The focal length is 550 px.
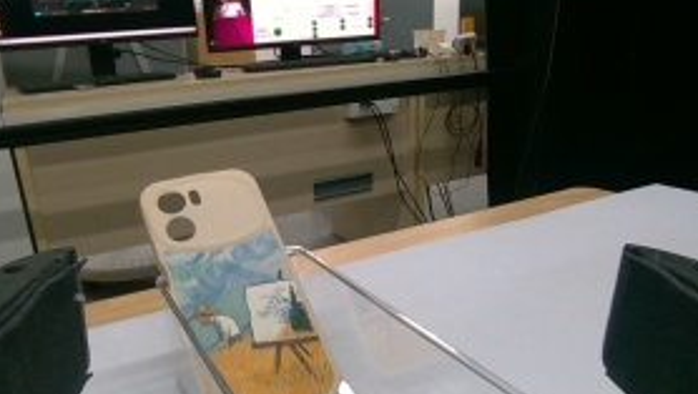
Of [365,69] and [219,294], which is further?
[365,69]

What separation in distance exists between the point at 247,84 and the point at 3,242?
0.740 metres

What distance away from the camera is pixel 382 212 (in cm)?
201.6

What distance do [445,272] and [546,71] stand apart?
4.053 feet

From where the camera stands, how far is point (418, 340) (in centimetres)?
27.2

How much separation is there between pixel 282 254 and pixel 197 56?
1.748m

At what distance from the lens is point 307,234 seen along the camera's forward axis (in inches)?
90.59

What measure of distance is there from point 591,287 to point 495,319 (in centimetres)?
10.0

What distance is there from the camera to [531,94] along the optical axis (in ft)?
5.287

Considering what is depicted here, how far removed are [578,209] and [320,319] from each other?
40.7 centimetres

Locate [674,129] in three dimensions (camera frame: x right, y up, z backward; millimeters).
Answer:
(825, 170, -1512)

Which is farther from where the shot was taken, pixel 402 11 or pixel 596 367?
pixel 402 11

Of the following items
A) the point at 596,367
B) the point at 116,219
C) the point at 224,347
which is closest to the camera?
the point at 224,347

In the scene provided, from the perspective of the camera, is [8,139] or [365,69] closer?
[8,139]

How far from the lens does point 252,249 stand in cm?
34.1

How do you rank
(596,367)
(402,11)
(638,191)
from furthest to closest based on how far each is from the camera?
1. (402,11)
2. (638,191)
3. (596,367)

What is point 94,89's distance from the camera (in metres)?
1.411

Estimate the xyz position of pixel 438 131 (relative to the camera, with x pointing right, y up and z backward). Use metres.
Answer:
(0.294, 0.220, -1.924)

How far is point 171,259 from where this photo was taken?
0.320m

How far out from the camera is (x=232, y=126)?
4.995 feet

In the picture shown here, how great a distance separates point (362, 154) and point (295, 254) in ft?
4.650

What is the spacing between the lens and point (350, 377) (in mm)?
339

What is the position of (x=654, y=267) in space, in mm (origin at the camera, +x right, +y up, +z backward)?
(40, -9, -76)
